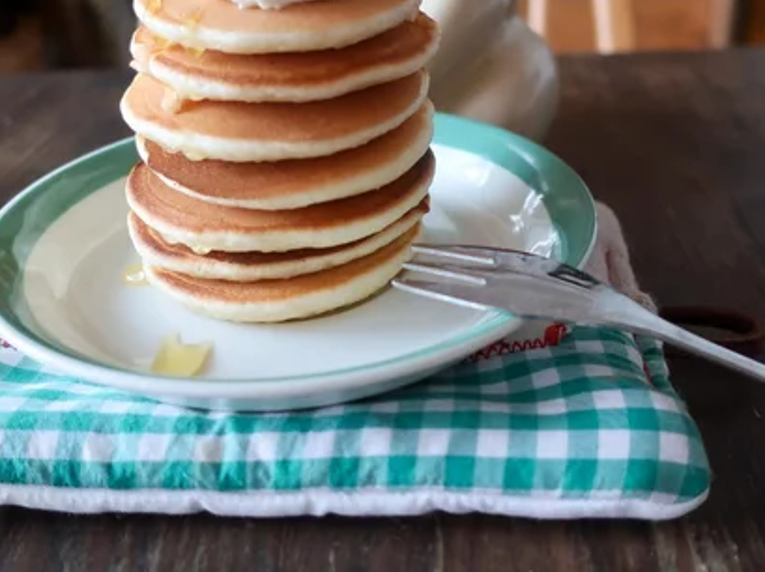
How far away from the viewer does the white plate at [262, 363] sit, in cm? Digits only.
=> 37.1
What does the pancake at [270, 120] measure lengthwise, in cm? Digits only.
=> 7.5
What's the distance to the pancake at [270, 120] from the camera position, in cm? Digits only.
=> 36.9
Give me the direct distance from the white plate at [262, 363] to the pancake at [270, 120]. [cm] Digits only.
=> 6.1
